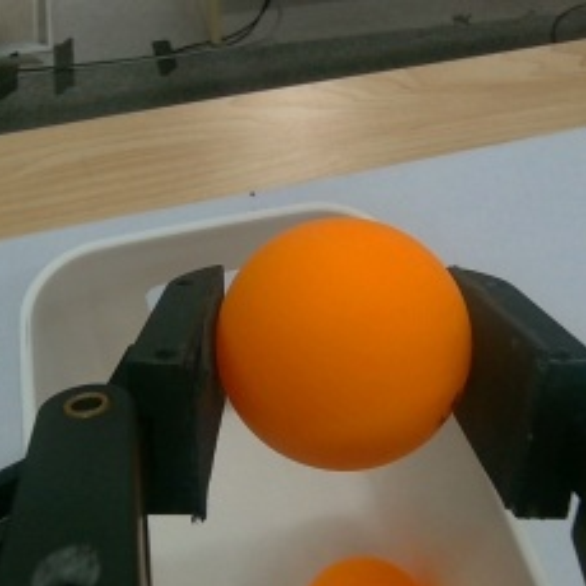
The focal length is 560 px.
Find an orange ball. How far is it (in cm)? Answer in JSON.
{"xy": [345, 342], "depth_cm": 8.3}
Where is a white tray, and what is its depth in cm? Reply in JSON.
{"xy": [72, 273], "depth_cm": 14.8}
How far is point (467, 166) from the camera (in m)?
0.302
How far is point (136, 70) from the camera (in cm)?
145.4
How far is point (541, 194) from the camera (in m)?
0.291
